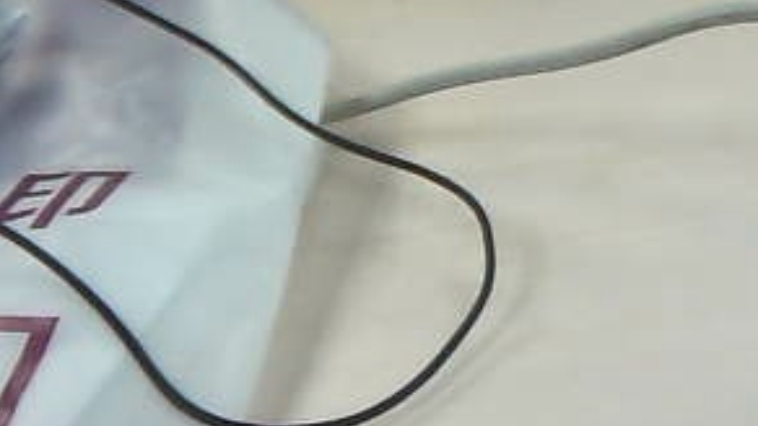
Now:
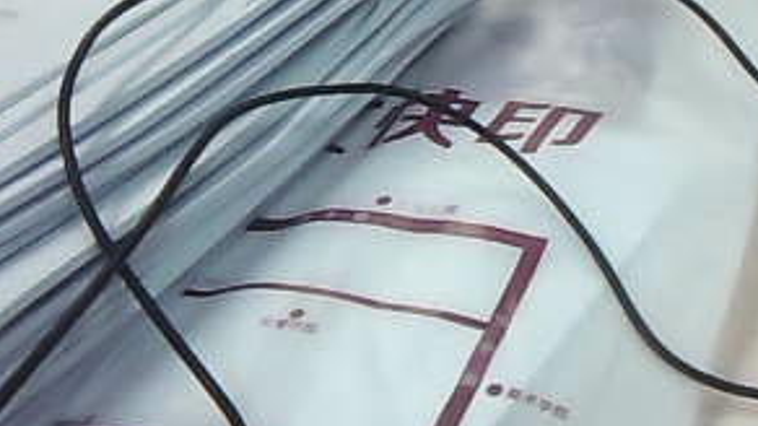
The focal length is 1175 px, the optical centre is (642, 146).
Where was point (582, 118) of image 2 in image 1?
[106, 180]
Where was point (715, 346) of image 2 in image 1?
[254, 392]
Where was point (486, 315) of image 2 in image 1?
out of view
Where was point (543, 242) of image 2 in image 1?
[53, 322]
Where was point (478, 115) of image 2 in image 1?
out of view
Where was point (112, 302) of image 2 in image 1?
out of view
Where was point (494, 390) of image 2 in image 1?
out of view
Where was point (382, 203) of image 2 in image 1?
out of view
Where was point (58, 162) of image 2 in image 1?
out of view
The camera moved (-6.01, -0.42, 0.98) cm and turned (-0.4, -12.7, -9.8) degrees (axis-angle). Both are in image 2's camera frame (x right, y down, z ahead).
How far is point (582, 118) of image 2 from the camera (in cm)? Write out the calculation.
Same point in image 1: (106, 180)
Lens distortion: small
Corrected for the turn = (106, 180) rotated by (0.4, 12.7, 9.8) degrees = (397, 106)
Parallax in x = 397 - 582 = -185 px
Pixels from centre = 397 - 642 = -245 px
Depth = (focal length × move right - pixels from centre × move ahead) / parallax = (1175 × (-6.01) - (-245) × 0.98) / (-185) = (-7061.75 - (-240.1)) / (-185) = -6821.65 / (-185) = 36.9 cm
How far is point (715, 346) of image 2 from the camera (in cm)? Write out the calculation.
Same point in image 1: (254, 392)
Lens distortion: small
Corrected for the turn = (254, 392) rotated by (0.4, 12.7, 9.8) degrees = (493, 327)
Parallax in x = 493 - 715 = -222 px
Pixels from centre = 493 - 642 = -149 px
Depth = (focal length × move right - pixels from centre × move ahead) / parallax = (1175 × (-6.01) - (-149) × 0.98) / (-222) = (-7061.75 - (-146.02)) / (-222) = -6915.73 / (-222) = 31.2 cm
